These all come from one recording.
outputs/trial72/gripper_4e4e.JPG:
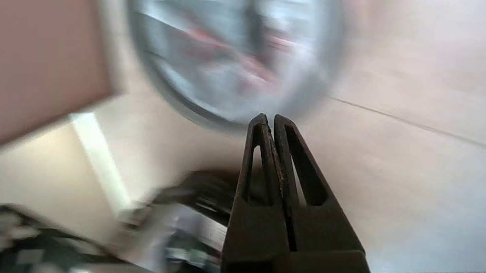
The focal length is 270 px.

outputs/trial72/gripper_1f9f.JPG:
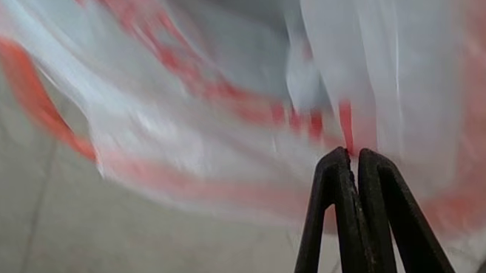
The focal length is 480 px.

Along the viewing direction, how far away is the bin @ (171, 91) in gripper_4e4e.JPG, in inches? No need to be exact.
The depth of the bin @ (171, 91) in gripper_4e4e.JPG is 15 in.
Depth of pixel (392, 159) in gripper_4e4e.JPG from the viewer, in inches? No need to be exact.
From where the picture was taken, pixel (392, 159) in gripper_4e4e.JPG is about 21 in away.
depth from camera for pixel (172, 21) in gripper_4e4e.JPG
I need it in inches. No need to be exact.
From where the picture was taken, pixel (172, 21) in gripper_4e4e.JPG is about 13 in away.
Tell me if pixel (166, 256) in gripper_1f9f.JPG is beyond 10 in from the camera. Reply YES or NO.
YES.
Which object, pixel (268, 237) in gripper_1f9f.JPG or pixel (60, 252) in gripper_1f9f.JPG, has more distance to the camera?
For pixel (268, 237) in gripper_1f9f.JPG versus pixel (60, 252) in gripper_1f9f.JPG, the deeper object is pixel (60, 252) in gripper_1f9f.JPG.
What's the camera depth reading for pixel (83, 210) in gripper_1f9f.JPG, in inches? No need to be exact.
Pixel (83, 210) in gripper_1f9f.JPG sits 20 in from the camera.
